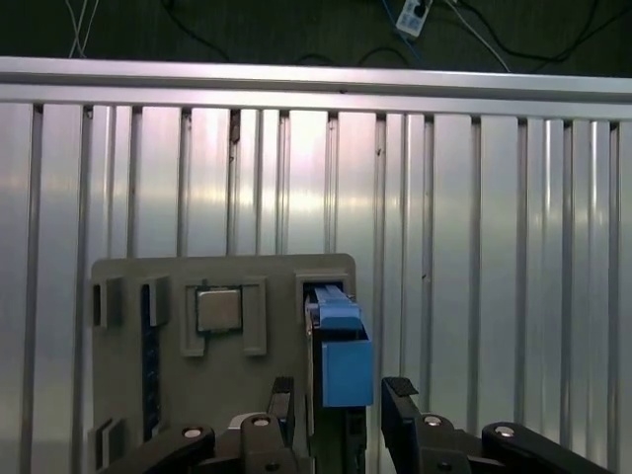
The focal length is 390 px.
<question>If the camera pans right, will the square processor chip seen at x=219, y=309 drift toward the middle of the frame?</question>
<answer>No</answer>
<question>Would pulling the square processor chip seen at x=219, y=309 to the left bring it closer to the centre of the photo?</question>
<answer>No</answer>
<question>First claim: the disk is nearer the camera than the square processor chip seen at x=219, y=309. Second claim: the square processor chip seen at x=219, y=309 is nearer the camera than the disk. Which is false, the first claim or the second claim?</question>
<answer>The second claim</answer>
